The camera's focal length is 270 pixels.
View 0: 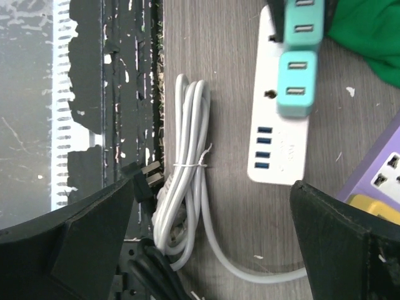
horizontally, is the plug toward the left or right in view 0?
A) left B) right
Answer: B
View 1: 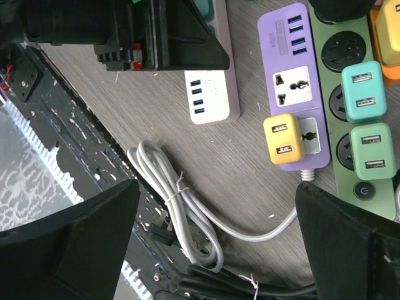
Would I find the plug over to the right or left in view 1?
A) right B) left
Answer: A
